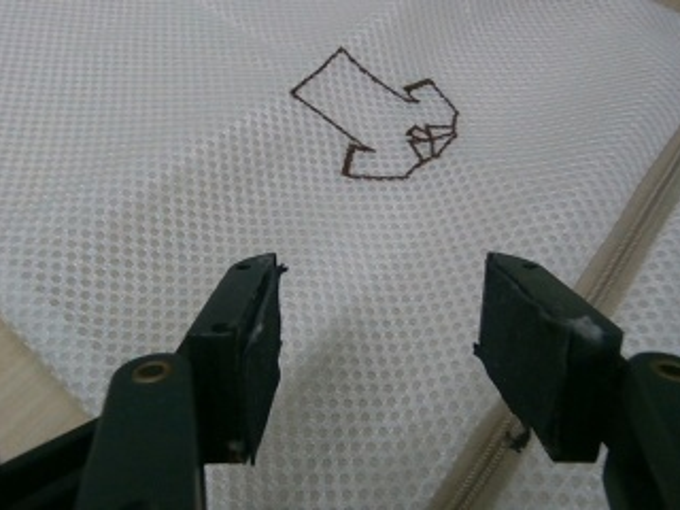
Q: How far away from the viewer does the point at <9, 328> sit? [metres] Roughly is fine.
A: ~0.14 m
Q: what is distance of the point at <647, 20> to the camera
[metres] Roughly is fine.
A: ~0.25 m
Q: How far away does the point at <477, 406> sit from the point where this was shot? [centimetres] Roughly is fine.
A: ~14 cm
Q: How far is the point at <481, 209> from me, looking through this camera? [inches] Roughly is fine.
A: ~7 in
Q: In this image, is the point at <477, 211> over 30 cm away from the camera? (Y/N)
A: N
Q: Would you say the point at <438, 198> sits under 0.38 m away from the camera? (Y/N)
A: Y
